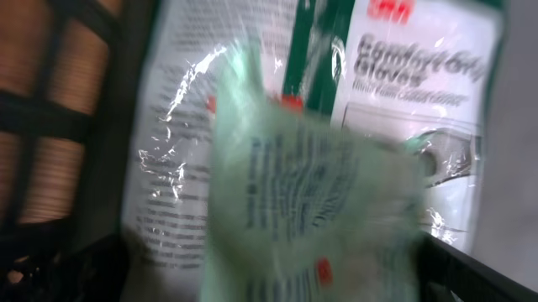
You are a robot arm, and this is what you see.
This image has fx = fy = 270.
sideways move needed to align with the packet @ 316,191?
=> Seen from the wrist camera, the packet @ 316,191 is offset from the fingertips by 0.015 metres to the right.
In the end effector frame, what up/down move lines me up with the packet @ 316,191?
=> The TCP, moving up or down in the tool frame to center on the packet @ 316,191, needs to go 0.024 metres up.
